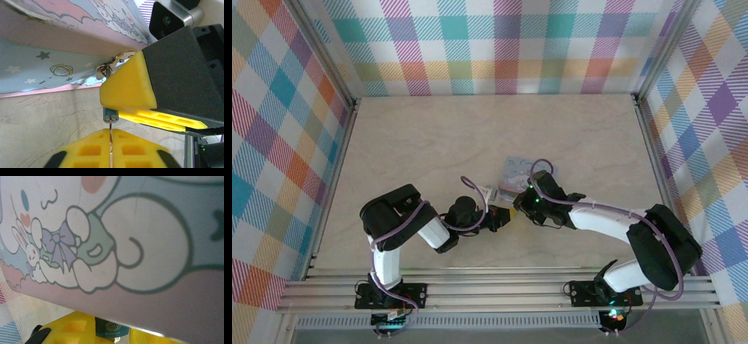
<question>Distance and direction, both horizontal and vertical, from the gripper's aim to the small metal hasp near (104,70) in mm? Roughly is fine.</question>
<answer>6 mm left and 30 mm up</answer>
<question>What distance lies between the padlock near (111,115) and the tips of the gripper in mm? Roughly is fine.</question>
<answer>about 14 mm</answer>
<question>depth of the small metal hasp near (104,70)
Use mm. Roughly is fine.</question>
<answer>about 122 mm</answer>
